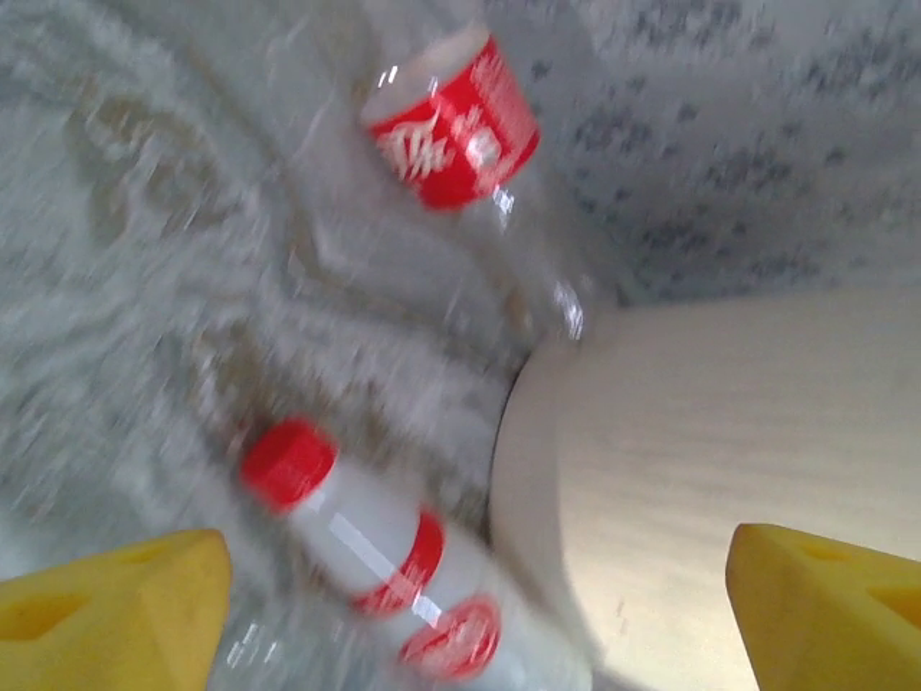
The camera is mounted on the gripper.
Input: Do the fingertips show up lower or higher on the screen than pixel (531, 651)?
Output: higher
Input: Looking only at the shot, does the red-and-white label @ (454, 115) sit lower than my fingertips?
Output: no
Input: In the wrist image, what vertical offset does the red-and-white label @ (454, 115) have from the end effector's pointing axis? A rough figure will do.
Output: 59 millimetres up
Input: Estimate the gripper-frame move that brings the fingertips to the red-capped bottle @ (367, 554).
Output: 38 millimetres to the left, 84 millimetres down, 82 millimetres forward
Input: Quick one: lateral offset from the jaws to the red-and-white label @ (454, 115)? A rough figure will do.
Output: 8 millimetres to the left
